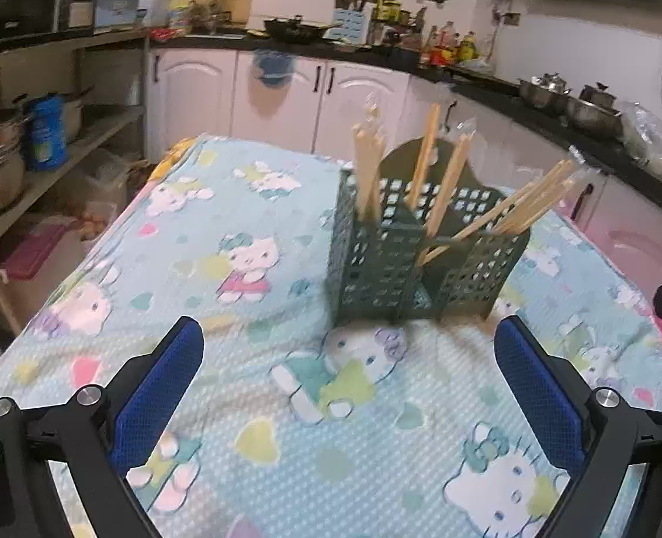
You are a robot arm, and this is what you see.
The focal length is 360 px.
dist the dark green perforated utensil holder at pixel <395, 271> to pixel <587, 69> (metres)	1.465
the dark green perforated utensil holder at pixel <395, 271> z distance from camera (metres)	0.309
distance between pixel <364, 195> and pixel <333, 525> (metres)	0.226
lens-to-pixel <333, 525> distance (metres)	0.184
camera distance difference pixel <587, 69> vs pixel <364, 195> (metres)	0.777
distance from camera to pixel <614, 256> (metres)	0.566
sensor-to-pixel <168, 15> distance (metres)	1.523
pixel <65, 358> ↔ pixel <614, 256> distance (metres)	0.861
